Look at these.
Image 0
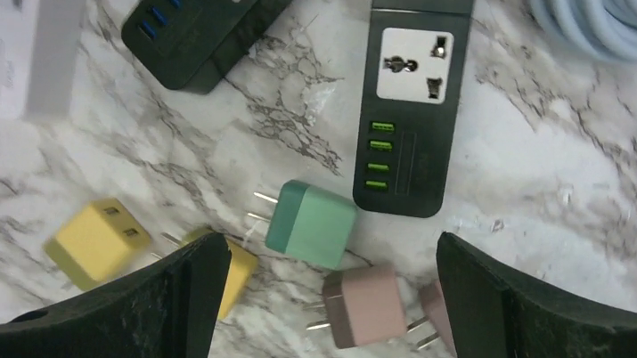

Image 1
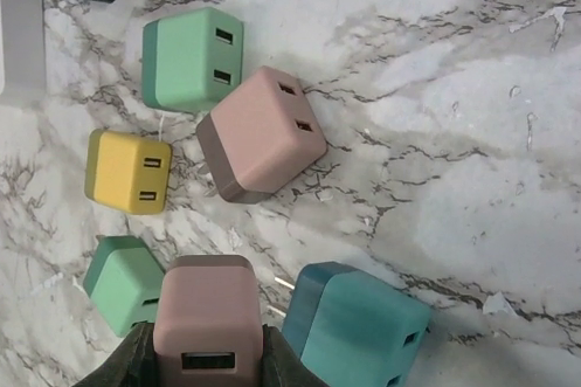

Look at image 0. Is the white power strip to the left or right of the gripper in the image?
left
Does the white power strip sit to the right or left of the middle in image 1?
left
